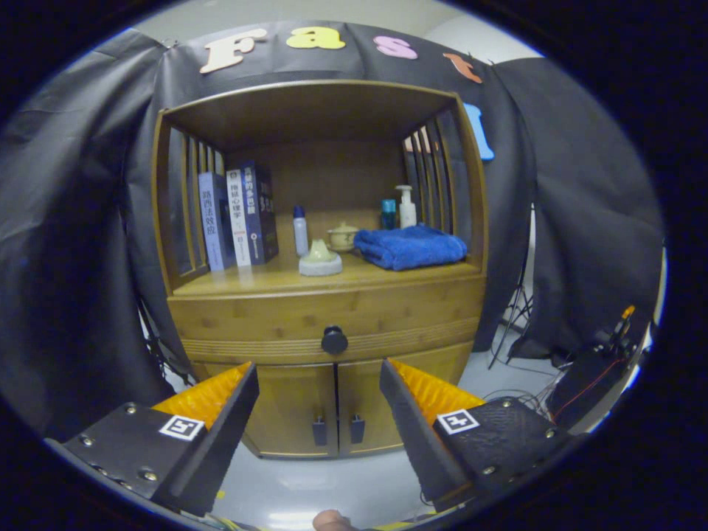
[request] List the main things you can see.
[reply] Wooden cabinet, books, bottles, blue towel, small pot, gripper jaws, black curtains, colourful letters
[request] Estimate the true distance between the drawer knob seen at (334,339) and the blue towel seen at (410,246). Answer in cm. Don't use digits.
[reply] twenty-one centimetres
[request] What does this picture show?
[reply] A two-jawed gripper faces a wooden cabinet with books, bottles and a folded cloth on its shelf, in front of dark curtains.
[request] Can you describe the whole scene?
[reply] A wooden cabinet with an open shelf, a closed drawer and two closed doors stands in front of black curtains with colourful letters above it. The shelf holds upright books, a few bottles, a small lidded pot and a folded blue towel. Two dark gripper jaws with orange inner parts reach in from the bottom of the view.
